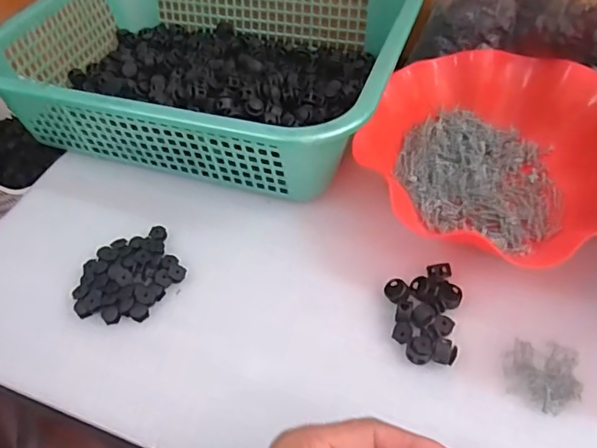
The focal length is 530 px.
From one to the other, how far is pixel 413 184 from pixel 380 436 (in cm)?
23.4

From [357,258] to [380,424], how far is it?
6.75 inches

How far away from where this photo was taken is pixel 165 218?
1.520ft

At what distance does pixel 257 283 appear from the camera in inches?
16.59

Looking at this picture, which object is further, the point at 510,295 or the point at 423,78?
the point at 423,78

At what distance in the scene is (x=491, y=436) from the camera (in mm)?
338

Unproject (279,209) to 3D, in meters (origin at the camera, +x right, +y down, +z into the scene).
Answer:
(-0.017, -0.013, 0.469)

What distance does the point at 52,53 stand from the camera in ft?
1.863

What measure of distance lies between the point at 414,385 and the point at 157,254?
0.716 feet

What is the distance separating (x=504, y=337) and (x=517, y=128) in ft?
0.692

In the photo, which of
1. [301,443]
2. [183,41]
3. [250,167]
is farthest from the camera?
[183,41]

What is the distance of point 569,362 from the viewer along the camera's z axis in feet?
1.181

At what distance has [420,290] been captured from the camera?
0.395 m

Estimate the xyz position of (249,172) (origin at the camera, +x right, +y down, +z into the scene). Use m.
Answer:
(-0.041, -0.043, 0.445)

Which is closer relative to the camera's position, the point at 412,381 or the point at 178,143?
the point at 412,381

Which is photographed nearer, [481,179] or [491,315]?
[491,315]

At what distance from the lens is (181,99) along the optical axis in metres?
0.475

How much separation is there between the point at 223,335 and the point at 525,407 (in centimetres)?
21.3

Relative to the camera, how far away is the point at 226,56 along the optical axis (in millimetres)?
589

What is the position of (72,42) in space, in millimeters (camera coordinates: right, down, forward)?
(-258, -207, 591)

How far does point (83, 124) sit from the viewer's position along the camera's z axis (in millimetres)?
478

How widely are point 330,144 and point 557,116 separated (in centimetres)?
22.4

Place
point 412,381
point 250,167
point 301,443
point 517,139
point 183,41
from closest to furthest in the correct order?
point 301,443 < point 412,381 < point 250,167 < point 517,139 < point 183,41
